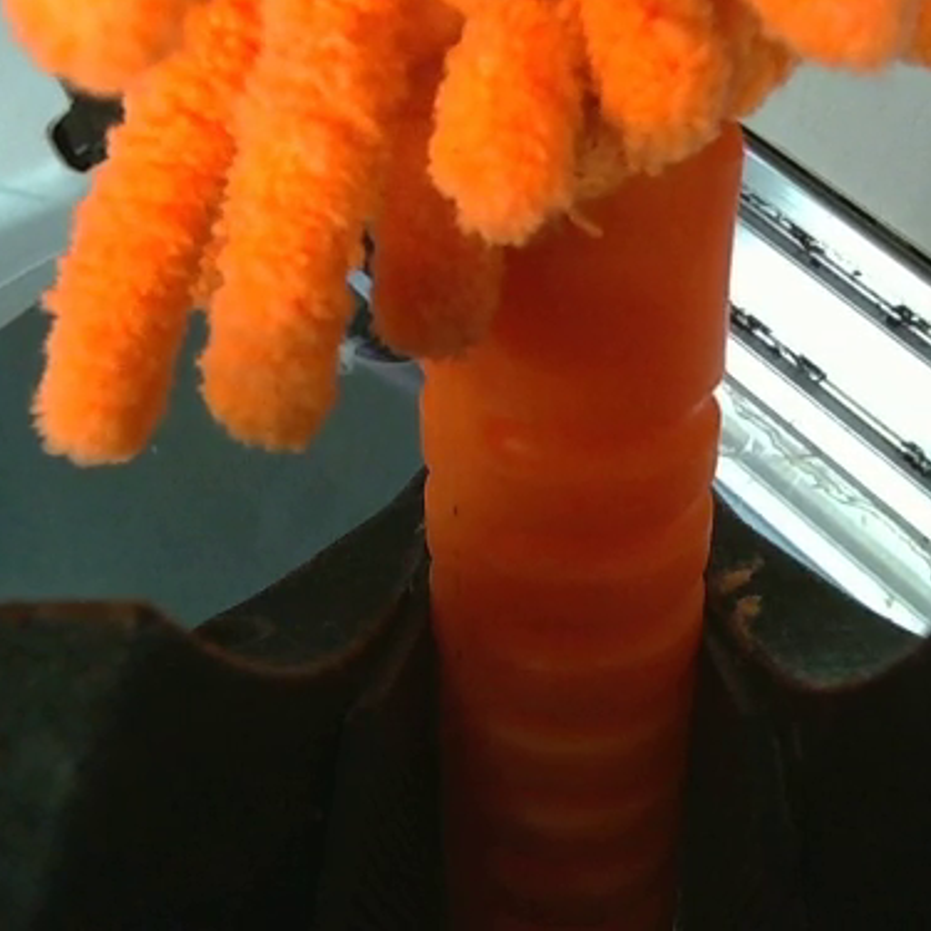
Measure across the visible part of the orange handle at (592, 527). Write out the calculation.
Actual size ≈ 2.4 cm
Edge pixels: (428, 514), (708, 537)
Size in the image = sqrt((708 - 428)^2 + (537 - 514)^2) = 281 px
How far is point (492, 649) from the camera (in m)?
0.083
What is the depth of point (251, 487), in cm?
40.6
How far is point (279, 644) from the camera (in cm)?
7.3
